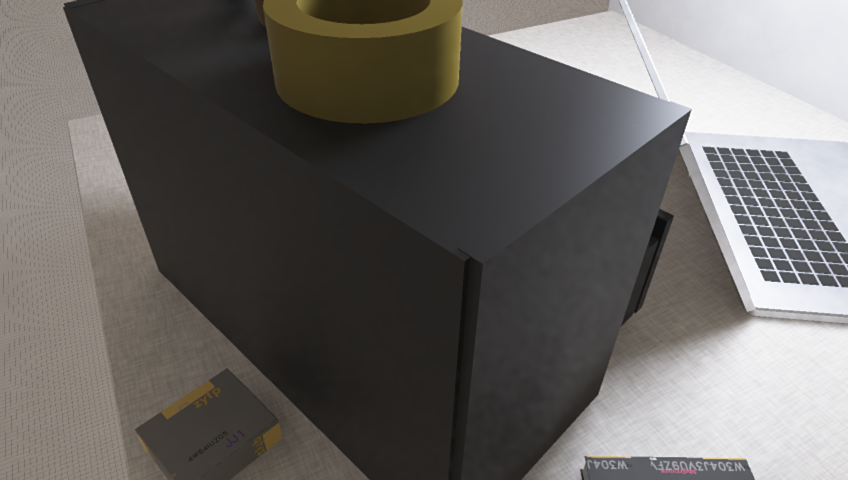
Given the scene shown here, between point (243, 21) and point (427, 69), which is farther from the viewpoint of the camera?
point (243, 21)

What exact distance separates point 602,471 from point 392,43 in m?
0.342

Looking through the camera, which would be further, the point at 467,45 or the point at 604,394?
the point at 604,394

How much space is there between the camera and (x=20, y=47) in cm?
256.4

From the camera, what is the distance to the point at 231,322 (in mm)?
537

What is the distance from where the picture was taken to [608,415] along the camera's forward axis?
514 millimetres

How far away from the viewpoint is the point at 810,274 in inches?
24.89

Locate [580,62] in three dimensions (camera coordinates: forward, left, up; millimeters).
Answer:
(1057, -271, 308)

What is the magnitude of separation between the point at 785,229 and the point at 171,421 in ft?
2.163

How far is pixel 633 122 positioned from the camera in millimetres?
341

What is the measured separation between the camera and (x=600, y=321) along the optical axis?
1.387 feet

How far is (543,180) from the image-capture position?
29.6 cm

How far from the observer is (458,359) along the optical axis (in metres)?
0.292

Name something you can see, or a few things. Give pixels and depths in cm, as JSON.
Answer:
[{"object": "box", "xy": [210, 431], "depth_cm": 46.6}]

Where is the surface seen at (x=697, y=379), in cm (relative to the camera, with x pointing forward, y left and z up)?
(54.4, -24.4, -12.4)

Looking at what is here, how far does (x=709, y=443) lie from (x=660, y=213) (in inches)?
7.55

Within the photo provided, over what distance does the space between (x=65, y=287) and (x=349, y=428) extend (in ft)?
4.336

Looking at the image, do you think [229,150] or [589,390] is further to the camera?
[589,390]
